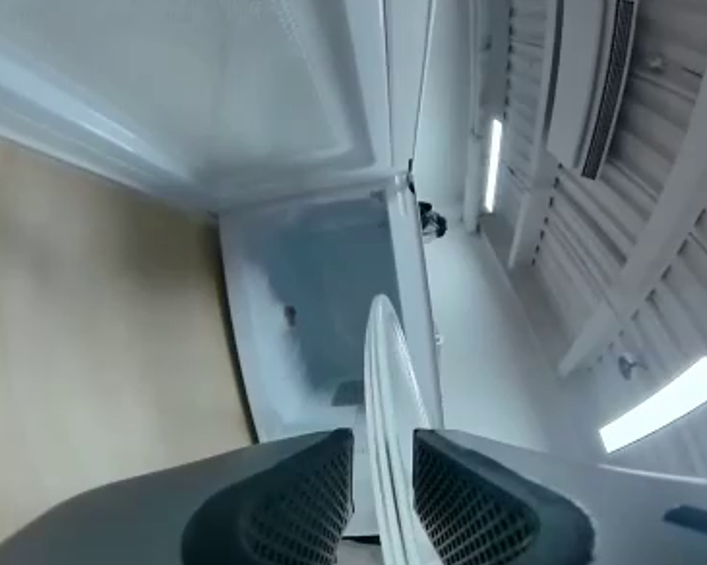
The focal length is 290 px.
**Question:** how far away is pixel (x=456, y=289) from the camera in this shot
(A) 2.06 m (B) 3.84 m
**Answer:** B

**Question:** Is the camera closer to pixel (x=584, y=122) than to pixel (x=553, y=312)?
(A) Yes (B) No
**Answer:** A

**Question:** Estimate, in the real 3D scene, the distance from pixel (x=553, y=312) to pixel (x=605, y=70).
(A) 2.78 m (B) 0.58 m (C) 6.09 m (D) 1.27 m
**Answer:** A

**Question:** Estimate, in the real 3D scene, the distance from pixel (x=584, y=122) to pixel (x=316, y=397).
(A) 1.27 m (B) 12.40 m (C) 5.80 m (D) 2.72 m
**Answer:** D

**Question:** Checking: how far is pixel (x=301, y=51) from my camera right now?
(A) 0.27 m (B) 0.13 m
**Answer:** B

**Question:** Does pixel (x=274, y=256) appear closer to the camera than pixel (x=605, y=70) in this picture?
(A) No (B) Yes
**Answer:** B

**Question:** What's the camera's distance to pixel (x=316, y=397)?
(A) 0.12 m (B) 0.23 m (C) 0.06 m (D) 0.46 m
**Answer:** D

